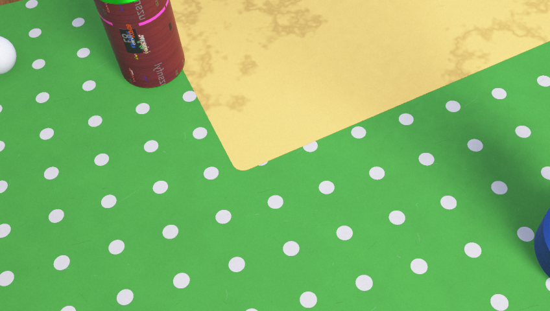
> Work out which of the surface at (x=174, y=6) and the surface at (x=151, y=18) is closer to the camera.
the surface at (x=151, y=18)
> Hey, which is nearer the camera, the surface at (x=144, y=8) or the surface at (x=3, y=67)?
the surface at (x=144, y=8)
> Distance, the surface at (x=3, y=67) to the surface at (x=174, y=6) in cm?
19.0 centimeters
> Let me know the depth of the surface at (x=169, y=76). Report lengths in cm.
65.9 centimeters
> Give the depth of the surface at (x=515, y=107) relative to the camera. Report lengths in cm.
62.7 centimeters
